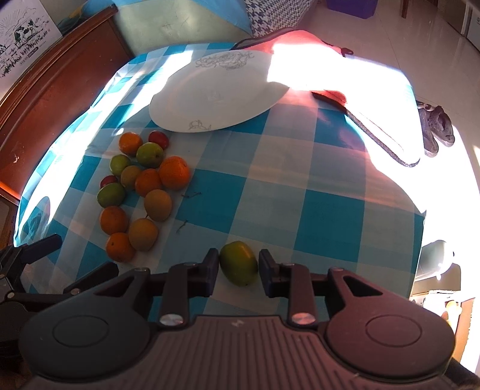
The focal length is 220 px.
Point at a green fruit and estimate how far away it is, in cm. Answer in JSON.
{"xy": [239, 264], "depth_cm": 13.6}
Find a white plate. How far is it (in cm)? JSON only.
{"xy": [220, 90], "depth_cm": 28.1}
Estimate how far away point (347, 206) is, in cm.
18.2
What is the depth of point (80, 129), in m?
0.355
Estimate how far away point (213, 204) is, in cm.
20.9
